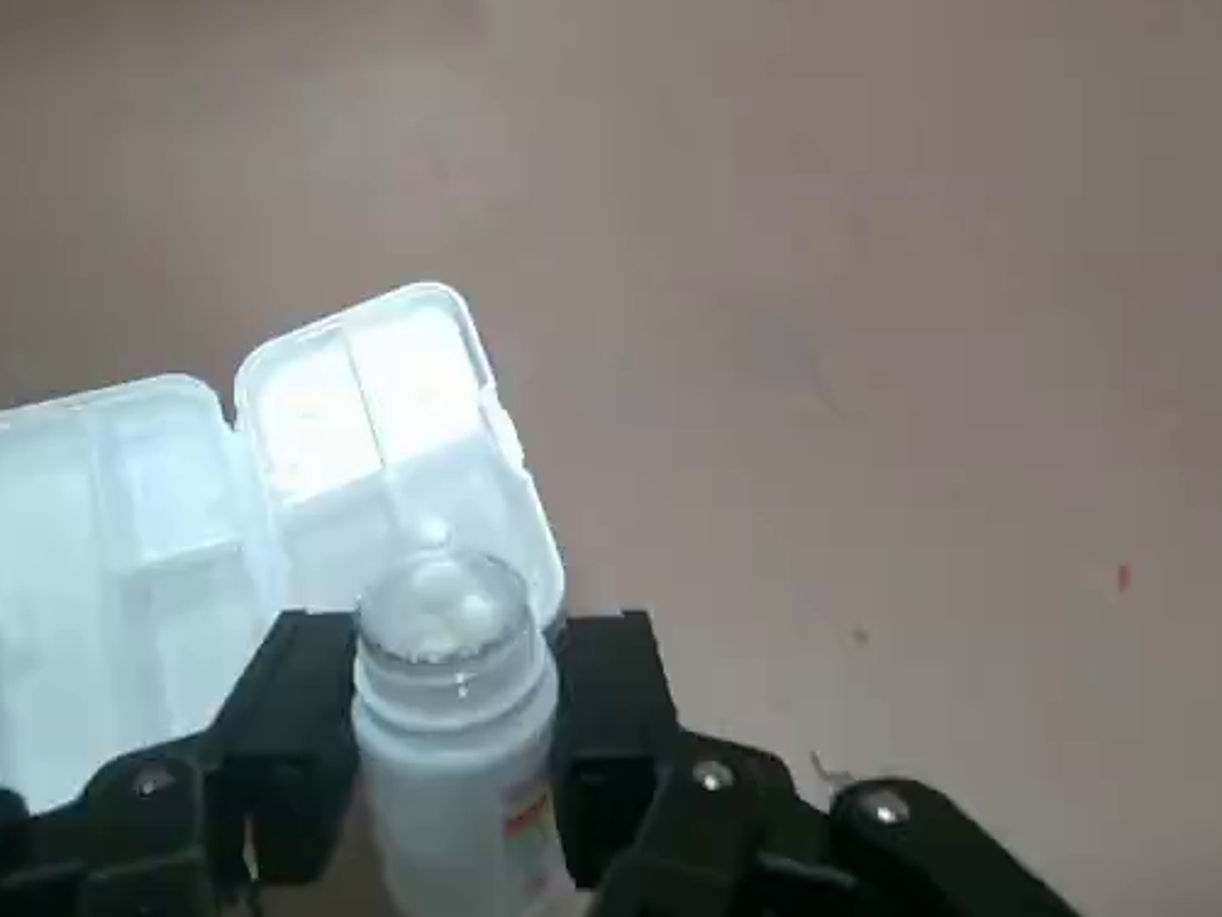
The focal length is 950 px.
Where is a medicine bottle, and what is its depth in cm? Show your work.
Position in the image: (447, 803)
Edge pixels: (355, 728), (555, 723)
Size in pixels = √((555 − 355)² + (728 − 723)²) = 200 px
Real size ≈ 2.6 cm
Distance = focal length × real size / size in pixels = 950 × 2.6 / 200 = 12.3 cm
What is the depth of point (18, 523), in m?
0.261
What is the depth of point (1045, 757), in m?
0.248
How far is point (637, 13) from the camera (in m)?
0.352
